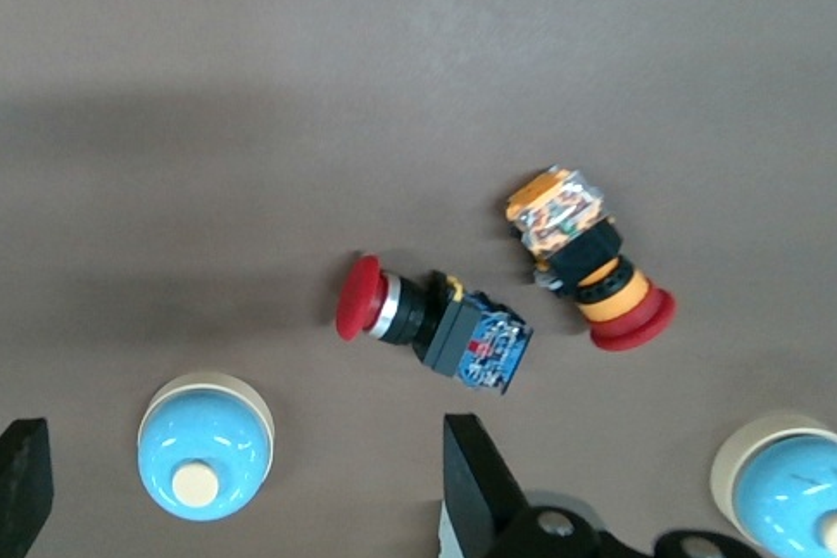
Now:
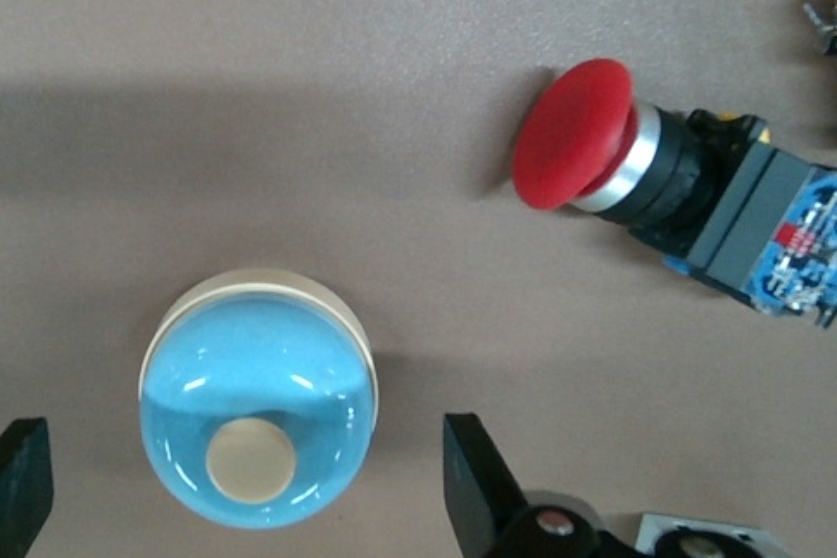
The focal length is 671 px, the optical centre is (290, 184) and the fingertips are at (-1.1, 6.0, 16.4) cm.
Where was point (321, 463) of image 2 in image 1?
[235, 485]
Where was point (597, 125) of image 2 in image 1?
[366, 294]
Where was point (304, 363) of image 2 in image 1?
[225, 429]
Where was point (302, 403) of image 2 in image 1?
[223, 452]
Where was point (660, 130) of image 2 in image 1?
[400, 293]
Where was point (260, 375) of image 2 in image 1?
[201, 437]
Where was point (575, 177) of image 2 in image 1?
[358, 323]
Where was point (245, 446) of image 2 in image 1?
[192, 477]
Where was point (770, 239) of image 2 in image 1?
[465, 349]
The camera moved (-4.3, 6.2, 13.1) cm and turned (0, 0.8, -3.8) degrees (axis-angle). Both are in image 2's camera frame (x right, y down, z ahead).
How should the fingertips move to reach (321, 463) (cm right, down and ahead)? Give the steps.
Same point in image 1: (235, 485)
Lens distortion: small
Without the rotation = (235, 485) rotated by (0, -0.8, 3.8) degrees = (206, 481)
Parallax in x = 206 − 321 = -115 px
Pixels from centre = 206 − 290 = -84 px
Depth = (focal length × move right − pixels from centre × move ahead) ÷ parallax = (671 × (-4.3) − (-84) × 13.1) ÷ (-115) = (-2885.3 − (-1100.4)) ÷ (-115) = -1784.9 ÷ (-115) = 15.5 cm
Right of the camera = (x − centre x) × depth ÷ focal length = (321 − 290) × 15.5 ÷ 671 = 0.7 cm
Down from the camera = (y − centre y) × depth ÷ focal length = (463 − 184) × 15.5 ÷ 671 = 6.4 cm
Offset = (right, down, depth) − fingertips = (0.7, 6.4, 15.5) − (-1.1, 6.0, 16.4) = (1.8, 0.4, -0.9) cm
Between the fingers? yes
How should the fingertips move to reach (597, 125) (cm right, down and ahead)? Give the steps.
Same point in image 1: (366, 294)
Lens distortion: small
Without the rotation = (366, 294) rotated by (0, -0.8, 3.8) degrees = (349, 298)
Parallax in x = 349 − 597 = -248 px
Pixels from centre = 349 − 290 = 59 px
Depth = (focal length × move right − pixels from centre × move ahead) ÷ parallax = (671 × (-4.3) − 59 × 13.1) ÷ (-248) = (-2885.3 − 772.9) ÷ (-248) = -3658.2 ÷ (-248) = 14.8 cm
Right of the camera = (x − centre x) × depth ÷ focal length = (597 − 290) × 14.8 ÷ 671 = 6.8 cm
Down from the camera = (y − centre y) × depth ÷ focal length = (125 − 184) × 14.8 ÷ 671 = -1.3 cm
Offset = (right, down, depth) − fingertips = (6.8, -1.3, 14.8) − (-1.1, 6.0, 16.4) = (7.9, -7.3, -1.6) cm
Between the fingers? no
